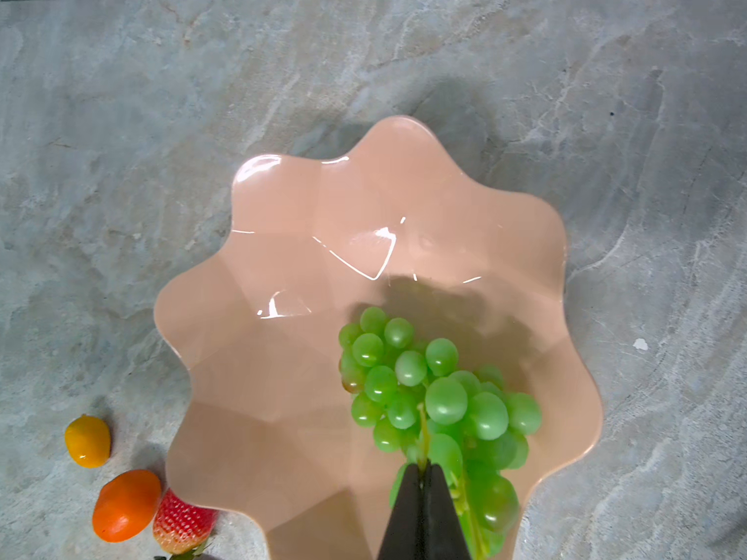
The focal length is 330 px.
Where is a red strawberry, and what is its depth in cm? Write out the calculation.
Location: (182, 527)
Edge pixels: (156, 514), (206, 538)
Size in the image = √((206 - 156)² + (538 - 514)²) = 55 px
Real size ≈ 3.8 cm
Distance = focal length · real size / size in the image = 330 · 3.8 / 55 = 22.8 cm
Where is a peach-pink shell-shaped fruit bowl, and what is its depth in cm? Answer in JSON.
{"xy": [373, 227], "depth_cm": 23.8}
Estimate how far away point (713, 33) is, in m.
0.235
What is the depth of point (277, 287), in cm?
24.9
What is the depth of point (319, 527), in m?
0.199
